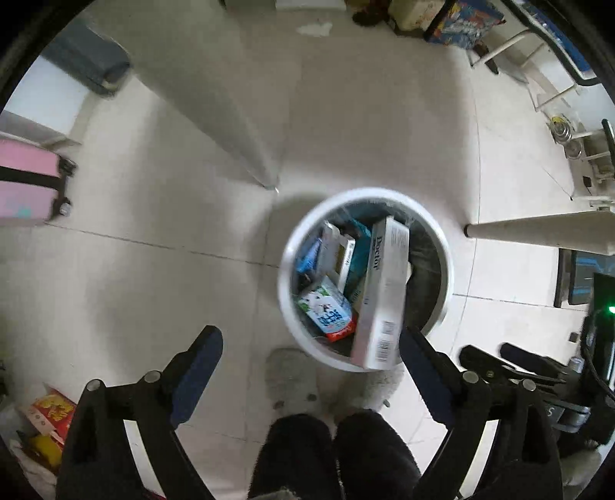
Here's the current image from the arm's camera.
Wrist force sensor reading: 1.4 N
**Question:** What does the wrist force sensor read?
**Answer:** The wrist force sensor reads 1.4 N.

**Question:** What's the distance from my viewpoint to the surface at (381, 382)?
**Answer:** 52.2 centimetres

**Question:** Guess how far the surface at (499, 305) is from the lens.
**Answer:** 60.6 centimetres

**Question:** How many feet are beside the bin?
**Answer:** Two feet.

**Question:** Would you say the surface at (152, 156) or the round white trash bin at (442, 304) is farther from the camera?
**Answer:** The surface at (152, 156)

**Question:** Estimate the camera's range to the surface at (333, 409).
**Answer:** 56.3 centimetres

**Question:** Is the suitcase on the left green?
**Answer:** No, it's pink.

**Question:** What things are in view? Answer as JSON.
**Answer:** ["round bin", "long white box", "small boxes", "suitcase", "slippers", "dark pants", "tiled floor", "black gripper parts"]

